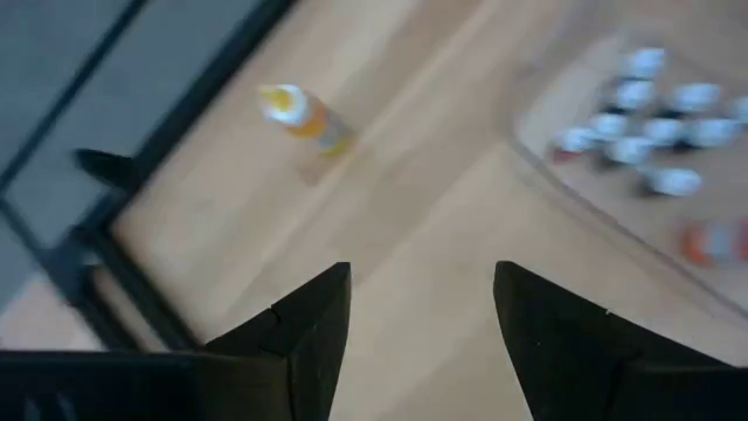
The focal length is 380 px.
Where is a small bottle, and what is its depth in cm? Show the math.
Pixel: (295, 109)
Edges: (292, 134), (314, 96)
Size in pixels = sqrt((314 - 292)^2 + (134 - 96)^2) = 44 px
Actual size ≈ 3.3 cm
Depth = focal length * actual size / size in pixels = 380 * 3.3 / 44 = 28.5 cm
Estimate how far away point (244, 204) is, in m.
0.36
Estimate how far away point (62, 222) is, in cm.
38.3
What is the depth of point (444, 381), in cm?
31.2
